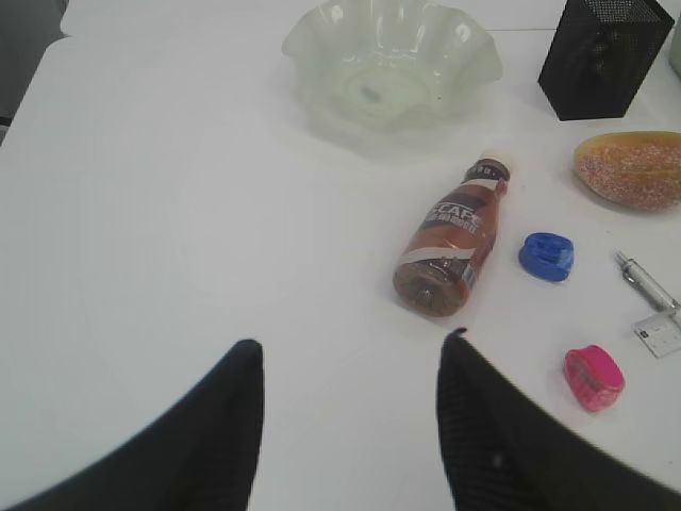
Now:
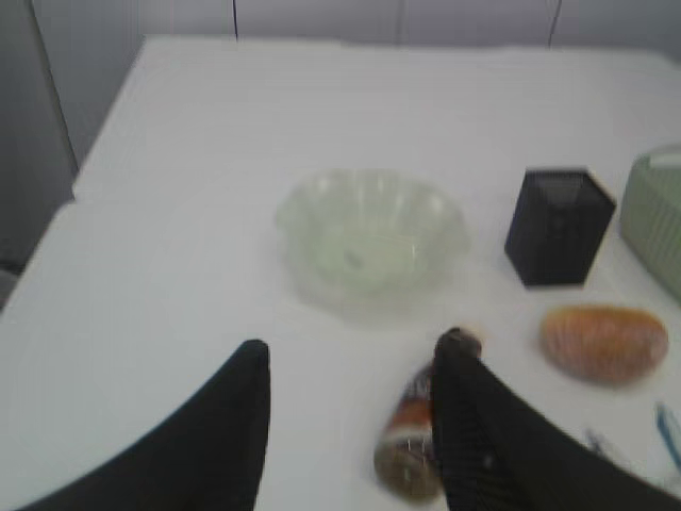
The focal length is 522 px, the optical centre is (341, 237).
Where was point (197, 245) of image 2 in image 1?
[200, 80]
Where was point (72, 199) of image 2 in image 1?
[62, 36]
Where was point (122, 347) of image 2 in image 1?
[130, 182]
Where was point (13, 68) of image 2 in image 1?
out of view
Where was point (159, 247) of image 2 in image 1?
[159, 82]
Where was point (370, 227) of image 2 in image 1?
[389, 57]
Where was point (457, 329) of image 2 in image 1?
[483, 160]
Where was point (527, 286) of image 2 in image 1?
[561, 115]
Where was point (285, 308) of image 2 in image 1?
[298, 142]
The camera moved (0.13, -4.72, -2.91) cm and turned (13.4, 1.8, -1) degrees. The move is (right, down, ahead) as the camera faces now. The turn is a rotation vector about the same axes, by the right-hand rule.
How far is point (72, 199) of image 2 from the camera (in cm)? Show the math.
Same point in image 1: (62, 36)
Lens distortion: small
Without the rotation = (62, 36) rotated by (-13.4, -1.8, 1) degrees = (61, 160)
Disparity in y = 160 − 199 = -39 px
Pixels from centre = 160 − 237 = -77 px
Depth = (focal length × move down − pixels from centre × move ahead) ÷ disparity = (522 × (-4.72) − (-77) × (-2.91)) ÷ (-39) = (-2463.84 − 224.07) ÷ (-39) = -2687.91 ÷ (-39) = 68.9 cm
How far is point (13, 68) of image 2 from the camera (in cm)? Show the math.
Same point in image 1: out of view, so can't triangulate
Depth by eye ≈ 117.3 cm
